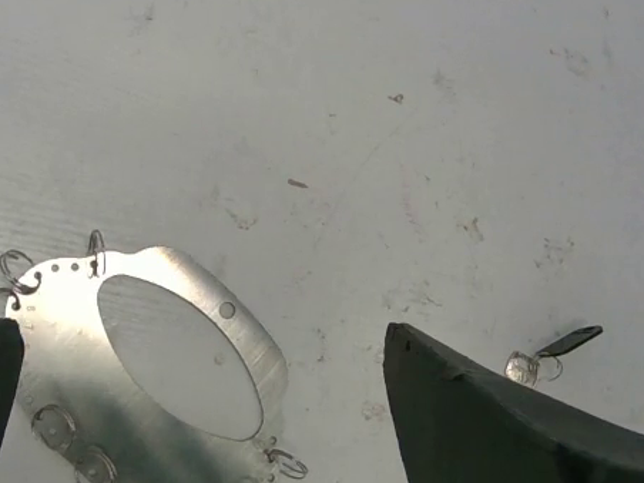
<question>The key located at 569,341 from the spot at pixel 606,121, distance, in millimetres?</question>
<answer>168</answer>
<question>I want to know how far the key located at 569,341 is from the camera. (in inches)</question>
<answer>16.9</answer>
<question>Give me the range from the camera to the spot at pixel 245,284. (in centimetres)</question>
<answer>33.8</answer>
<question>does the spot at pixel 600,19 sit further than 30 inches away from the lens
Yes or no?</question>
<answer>No</answer>
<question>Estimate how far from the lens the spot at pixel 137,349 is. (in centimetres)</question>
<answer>30.5</answer>
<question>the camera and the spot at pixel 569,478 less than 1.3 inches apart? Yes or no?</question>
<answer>No</answer>
